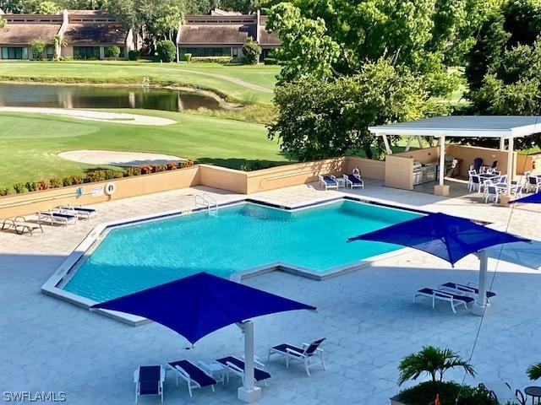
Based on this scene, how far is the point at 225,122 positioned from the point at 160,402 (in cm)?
3862

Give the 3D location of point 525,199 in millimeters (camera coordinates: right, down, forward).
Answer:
(6555, -76, 20484)

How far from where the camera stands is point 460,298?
57.0 feet

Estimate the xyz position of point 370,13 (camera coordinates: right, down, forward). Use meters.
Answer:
(4.40, -8.33, 34.97)

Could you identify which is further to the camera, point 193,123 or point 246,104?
point 246,104

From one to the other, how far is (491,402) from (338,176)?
70.7 feet

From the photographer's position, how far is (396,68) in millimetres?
36031

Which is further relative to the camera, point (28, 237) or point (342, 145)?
point (342, 145)

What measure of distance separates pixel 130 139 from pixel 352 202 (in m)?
16.1

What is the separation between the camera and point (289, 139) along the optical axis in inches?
1300

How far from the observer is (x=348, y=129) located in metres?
32.9

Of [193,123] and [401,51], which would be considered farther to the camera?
[193,123]

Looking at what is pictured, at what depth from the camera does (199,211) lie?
27188 millimetres

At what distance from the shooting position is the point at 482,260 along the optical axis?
16922 millimetres

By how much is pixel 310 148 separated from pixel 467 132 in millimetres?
8062

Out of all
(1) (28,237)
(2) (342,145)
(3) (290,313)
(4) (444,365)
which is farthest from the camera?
(2) (342,145)

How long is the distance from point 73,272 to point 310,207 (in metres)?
9.87

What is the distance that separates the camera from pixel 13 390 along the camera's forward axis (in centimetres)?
1346

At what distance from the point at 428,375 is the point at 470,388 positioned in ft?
7.72

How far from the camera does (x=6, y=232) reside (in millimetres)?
24234

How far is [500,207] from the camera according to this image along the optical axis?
27.0 m

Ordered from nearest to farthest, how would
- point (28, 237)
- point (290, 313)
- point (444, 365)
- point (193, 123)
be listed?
point (444, 365)
point (290, 313)
point (28, 237)
point (193, 123)

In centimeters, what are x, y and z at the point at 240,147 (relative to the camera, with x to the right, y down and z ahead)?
(-154, -284, 4078)
